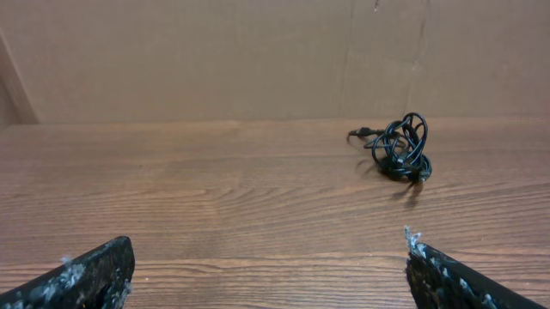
Please tell me whether the spot at pixel (348, 291) or the spot at pixel (168, 216) is farther from the camera.
(A) the spot at pixel (168, 216)
(B) the spot at pixel (348, 291)
Answer:
(A) the spot at pixel (168, 216)
Please give distance of the spot at pixel (74, 20) from the spot at pixel (318, 19).
(A) 134.0 cm
(B) 26.5 cm
(C) 78.0 cm
(D) 45.4 cm
Answer:
(D) 45.4 cm
How much distance separates the camera from the spot at pixel (33, 180)?
(A) 42.6 cm
(B) 84.0 cm
Answer:
(A) 42.6 cm
What's the depth to the spot at pixel (318, 19)?
(A) 52.7 cm
(B) 27.2 cm
(C) 102.2 cm
Answer:
(A) 52.7 cm
How far into the scene is the spot at pixel (22, 89), counting from the camera?
(A) 57.3 cm
(B) 26.2 cm
(C) 12.0 cm
Answer:
(A) 57.3 cm
What is the distance between the camera and the spot at pixel (145, 172)?
(A) 44.1 cm
(B) 31.1 cm
Answer:
(A) 44.1 cm
Does the spot at pixel (74, 20) fall at a range of less than 80 cm from the camera?
(A) Yes
(B) No
Answer:
(A) Yes
Please compute the straight-line distance between the spot at pixel (33, 180) and the spot at pixel (348, 291).
(A) 5.0 cm
(B) 22.6 cm
(C) 48.0 cm
(D) 10.7 cm
Answer:
(C) 48.0 cm
